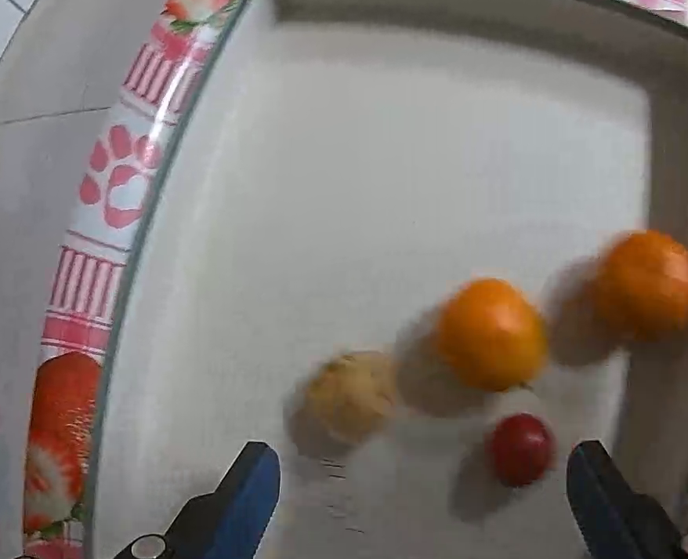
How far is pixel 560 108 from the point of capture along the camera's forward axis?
0.599 ft

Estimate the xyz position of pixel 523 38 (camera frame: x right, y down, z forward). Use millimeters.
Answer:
(77, -114, 192)

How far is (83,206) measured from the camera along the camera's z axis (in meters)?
0.184

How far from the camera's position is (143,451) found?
0.617ft

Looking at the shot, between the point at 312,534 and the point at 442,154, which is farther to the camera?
the point at 442,154

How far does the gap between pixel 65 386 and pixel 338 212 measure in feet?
0.455

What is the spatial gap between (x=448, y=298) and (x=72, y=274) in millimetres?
156

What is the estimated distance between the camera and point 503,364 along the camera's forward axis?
0.451 feet

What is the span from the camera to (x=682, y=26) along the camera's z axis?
5.80 inches

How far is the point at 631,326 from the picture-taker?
14.4 cm

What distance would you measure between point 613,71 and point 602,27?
0.073 feet

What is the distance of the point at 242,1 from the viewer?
0.189m

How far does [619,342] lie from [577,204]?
57 mm

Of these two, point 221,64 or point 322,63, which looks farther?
point 322,63

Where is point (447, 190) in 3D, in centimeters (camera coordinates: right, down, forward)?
(4.0, -3.5, 18.5)

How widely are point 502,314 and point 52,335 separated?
0.578ft

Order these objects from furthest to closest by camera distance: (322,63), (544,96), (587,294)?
(322,63), (544,96), (587,294)

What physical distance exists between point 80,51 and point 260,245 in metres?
0.996

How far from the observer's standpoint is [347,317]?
18.2 centimetres

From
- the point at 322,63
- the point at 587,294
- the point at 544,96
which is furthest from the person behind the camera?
the point at 322,63

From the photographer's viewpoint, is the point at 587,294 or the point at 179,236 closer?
the point at 587,294

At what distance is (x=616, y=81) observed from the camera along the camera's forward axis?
0.180m

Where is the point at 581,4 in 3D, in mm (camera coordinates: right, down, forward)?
(94, -121, 164)
